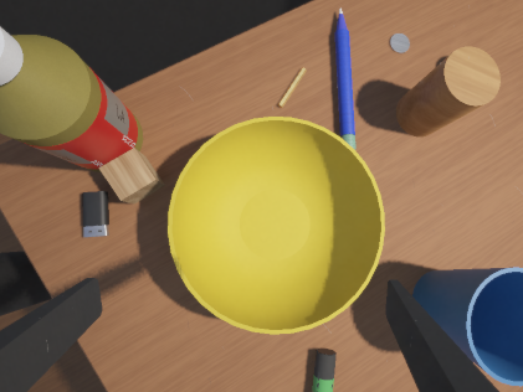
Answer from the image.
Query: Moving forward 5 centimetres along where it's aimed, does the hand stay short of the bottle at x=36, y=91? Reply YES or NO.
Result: YES
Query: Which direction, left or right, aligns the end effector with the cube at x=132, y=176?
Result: left
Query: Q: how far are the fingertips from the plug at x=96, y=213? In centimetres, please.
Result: 22.9
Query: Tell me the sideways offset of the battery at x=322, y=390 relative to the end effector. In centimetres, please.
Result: 4.0 right
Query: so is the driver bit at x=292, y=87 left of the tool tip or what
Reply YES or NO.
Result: NO
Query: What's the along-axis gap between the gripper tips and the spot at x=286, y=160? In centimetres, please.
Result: 20.4
